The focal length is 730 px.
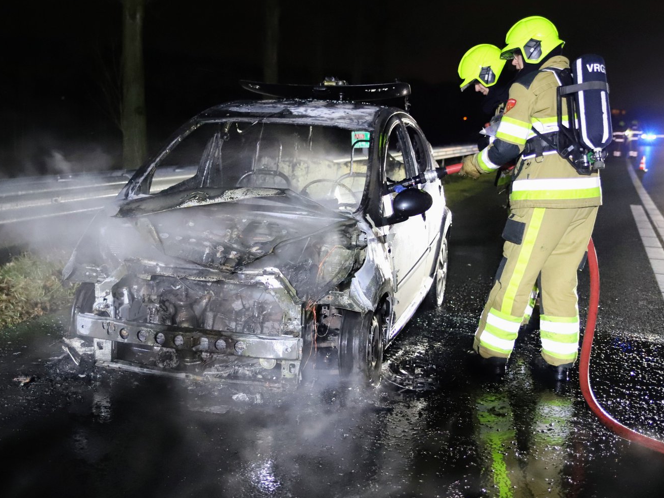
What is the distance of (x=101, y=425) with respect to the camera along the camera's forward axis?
149 inches

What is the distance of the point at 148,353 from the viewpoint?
4.26 metres

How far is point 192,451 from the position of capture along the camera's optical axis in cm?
354

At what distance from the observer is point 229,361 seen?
408 centimetres

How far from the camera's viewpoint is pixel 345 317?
13.7 feet

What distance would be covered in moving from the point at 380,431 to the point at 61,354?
90.0 inches

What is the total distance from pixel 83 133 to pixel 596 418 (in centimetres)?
2537

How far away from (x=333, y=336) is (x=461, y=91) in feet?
8.57

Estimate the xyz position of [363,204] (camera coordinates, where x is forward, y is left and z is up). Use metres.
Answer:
(4.45, -0.19, 0.27)

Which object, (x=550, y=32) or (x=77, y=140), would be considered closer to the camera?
(x=550, y=32)

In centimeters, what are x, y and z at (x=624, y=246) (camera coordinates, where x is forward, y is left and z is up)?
(997, -396, 4)

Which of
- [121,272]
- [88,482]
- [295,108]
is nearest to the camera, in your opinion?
[88,482]

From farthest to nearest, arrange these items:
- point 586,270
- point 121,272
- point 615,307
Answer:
point 586,270, point 615,307, point 121,272

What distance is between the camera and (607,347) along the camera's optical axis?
5.62m

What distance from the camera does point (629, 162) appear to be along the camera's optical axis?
103 ft

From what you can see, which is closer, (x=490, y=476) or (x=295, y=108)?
(x=490, y=476)

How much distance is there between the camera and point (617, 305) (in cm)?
690

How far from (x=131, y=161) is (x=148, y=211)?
8809mm

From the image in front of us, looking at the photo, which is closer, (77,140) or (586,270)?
(586,270)

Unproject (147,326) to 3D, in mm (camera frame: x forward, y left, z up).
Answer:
(3976, 1018, -429)

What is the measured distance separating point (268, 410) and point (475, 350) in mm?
1679

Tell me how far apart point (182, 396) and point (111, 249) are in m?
0.96

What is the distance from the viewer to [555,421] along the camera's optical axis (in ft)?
13.7
